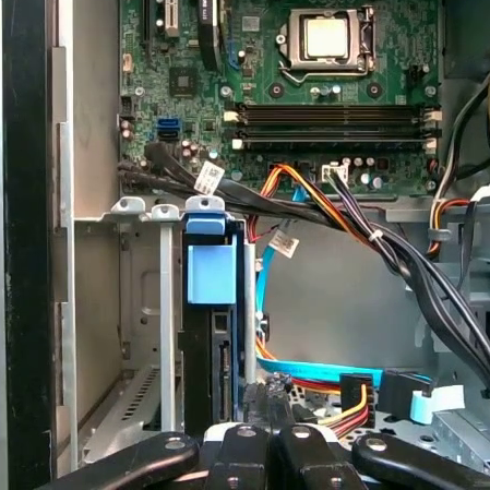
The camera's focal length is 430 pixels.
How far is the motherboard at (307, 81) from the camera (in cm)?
33.0
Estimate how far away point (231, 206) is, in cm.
27.3
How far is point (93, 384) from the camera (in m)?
0.262
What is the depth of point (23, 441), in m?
0.176
